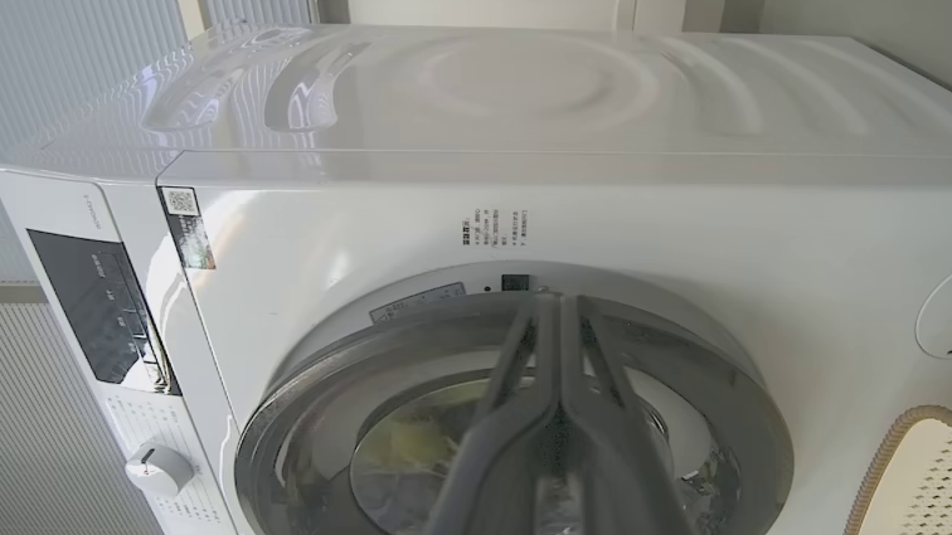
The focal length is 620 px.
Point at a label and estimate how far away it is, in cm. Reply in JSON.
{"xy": [498, 224], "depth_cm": 41.3}
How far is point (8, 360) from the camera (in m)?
1.420
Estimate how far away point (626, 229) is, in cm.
41.9
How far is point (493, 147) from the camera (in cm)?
44.7
